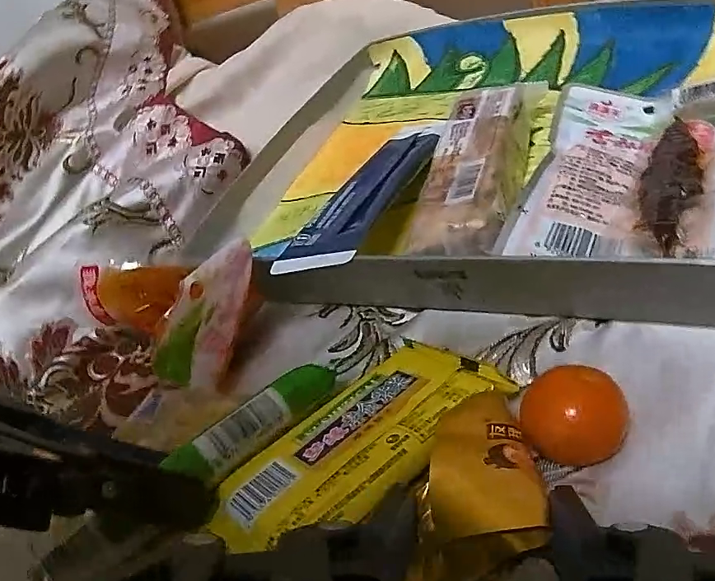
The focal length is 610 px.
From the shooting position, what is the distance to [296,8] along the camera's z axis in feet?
1.67

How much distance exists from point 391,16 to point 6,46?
0.98 meters

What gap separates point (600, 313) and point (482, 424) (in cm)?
7.1

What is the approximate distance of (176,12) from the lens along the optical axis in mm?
613

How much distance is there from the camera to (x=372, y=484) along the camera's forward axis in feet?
0.58

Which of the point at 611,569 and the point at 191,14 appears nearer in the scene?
the point at 611,569

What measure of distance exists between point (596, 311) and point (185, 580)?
0.17 m

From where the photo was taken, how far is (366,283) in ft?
0.87

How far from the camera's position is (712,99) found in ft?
0.81

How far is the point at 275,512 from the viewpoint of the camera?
7.02 inches

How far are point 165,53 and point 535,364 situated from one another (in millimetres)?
523

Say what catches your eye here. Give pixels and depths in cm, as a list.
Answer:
- gold wrapper (484, 487): 14.7 cm
- orange (575, 414): 16.6 cm

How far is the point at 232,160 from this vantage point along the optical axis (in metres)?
0.43

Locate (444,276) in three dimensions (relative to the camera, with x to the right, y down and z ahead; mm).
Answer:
(33, -5, 237)

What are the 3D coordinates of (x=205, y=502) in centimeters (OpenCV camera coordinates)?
(-5.1, 6.5, 18.5)

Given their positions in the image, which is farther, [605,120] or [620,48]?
[620,48]

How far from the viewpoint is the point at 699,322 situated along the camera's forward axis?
18.6 centimetres

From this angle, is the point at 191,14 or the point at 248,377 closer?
the point at 248,377
